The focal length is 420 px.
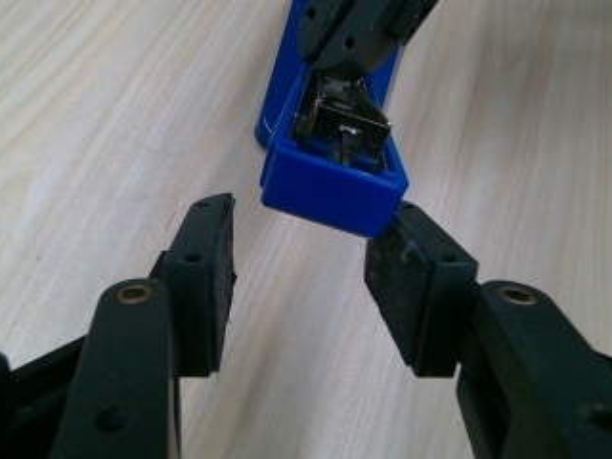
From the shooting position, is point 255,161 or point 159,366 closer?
point 159,366

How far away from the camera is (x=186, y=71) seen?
0.186 metres

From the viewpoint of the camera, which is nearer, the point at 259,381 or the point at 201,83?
the point at 259,381

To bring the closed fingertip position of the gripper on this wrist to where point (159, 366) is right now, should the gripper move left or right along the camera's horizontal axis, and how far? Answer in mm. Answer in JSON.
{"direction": "left", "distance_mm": 19}

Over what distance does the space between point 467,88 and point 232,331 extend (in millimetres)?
166

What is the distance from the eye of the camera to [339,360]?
148 millimetres

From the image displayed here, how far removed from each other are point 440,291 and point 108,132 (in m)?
0.150

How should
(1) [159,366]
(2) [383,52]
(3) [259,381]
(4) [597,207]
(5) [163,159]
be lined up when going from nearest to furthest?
(1) [159,366], (2) [383,52], (3) [259,381], (5) [163,159], (4) [597,207]

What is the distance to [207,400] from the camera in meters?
0.134

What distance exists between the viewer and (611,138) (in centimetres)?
22.0

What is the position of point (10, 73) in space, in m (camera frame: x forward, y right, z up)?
(0.168, -0.127, 0.067)

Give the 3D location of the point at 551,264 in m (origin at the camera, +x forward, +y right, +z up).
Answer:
(0.182, 0.103, -0.015)

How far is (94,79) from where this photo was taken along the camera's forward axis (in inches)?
6.88

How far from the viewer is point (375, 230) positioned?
0.086 metres

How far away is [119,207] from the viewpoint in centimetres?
15.4

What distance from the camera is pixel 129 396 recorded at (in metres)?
0.045

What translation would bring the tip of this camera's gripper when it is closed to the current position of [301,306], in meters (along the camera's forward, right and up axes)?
(0.041, -0.003, -0.026)

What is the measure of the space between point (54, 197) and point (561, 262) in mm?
208

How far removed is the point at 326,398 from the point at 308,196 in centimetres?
8.9

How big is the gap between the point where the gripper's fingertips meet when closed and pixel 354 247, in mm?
58

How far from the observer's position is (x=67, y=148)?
0.523 feet

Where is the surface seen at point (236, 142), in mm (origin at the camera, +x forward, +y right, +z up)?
(176, -30, 37)

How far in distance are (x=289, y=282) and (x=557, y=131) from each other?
158mm

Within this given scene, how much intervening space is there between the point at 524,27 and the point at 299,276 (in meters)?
0.201

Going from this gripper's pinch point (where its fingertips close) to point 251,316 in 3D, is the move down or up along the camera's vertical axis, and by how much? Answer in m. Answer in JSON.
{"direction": "down", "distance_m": 0.029}

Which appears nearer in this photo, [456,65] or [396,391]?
[396,391]

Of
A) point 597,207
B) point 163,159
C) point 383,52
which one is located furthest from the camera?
point 597,207
